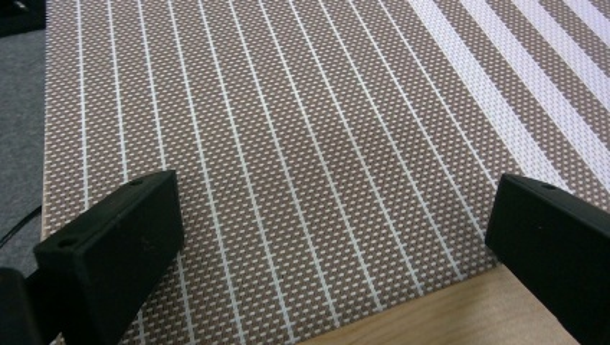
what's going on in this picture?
a gripper with two black fingers is over a brown and white striped woven mat lying on a wooden surface, with nothing held between the fingers.
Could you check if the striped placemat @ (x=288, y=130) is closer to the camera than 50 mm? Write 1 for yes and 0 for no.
0
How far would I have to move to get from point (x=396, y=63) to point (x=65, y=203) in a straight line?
roughly 129 mm
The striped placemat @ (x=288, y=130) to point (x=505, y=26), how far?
roughly 108 mm
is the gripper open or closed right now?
it's open
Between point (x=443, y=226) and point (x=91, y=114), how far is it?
roughly 130 mm
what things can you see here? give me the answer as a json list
["striped woven mat", "wooden surface", "black gripper fingers", "grey floor", "black cable"]
